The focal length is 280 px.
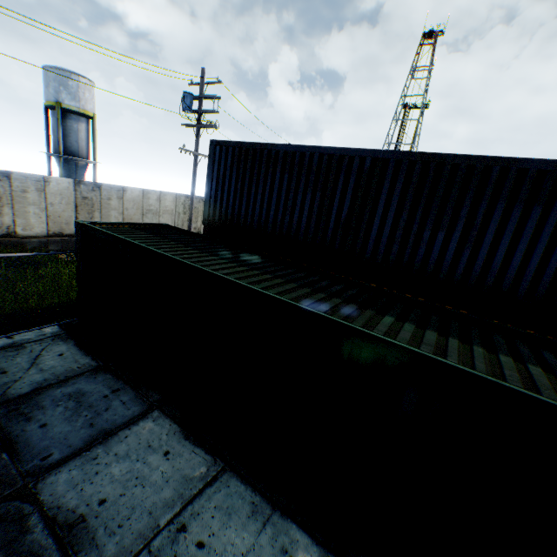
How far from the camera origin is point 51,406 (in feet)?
17.1

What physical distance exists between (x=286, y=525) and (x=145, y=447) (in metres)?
2.58

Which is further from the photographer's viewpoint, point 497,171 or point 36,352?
point 36,352

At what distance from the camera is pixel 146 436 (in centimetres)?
496

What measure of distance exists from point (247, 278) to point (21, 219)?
1390 centimetres

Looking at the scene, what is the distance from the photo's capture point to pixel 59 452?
14.5 ft

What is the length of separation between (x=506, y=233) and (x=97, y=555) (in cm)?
855

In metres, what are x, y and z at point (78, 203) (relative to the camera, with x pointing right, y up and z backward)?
(-10.44, 3.94, -14.56)

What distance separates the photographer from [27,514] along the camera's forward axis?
3592mm

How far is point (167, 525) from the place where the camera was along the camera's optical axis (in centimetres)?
374

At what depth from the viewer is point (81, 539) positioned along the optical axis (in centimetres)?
345

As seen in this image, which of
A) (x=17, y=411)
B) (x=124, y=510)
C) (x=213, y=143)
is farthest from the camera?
(x=213, y=143)

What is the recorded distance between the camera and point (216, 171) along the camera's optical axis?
391 inches

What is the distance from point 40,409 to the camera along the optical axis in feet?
16.8

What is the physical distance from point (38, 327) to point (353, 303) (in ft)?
26.1

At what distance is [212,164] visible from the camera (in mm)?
9906

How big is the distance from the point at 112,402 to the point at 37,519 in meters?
2.09

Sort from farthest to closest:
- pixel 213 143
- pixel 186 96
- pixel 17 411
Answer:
pixel 186 96
pixel 213 143
pixel 17 411

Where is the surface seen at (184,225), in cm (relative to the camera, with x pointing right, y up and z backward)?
(-691, 389, -2056)

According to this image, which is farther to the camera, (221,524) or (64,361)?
(64,361)

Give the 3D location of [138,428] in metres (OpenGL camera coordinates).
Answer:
(-2.55, -2.74, -5.09)

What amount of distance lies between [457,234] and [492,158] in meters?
1.63

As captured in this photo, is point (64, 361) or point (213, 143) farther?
point (213, 143)
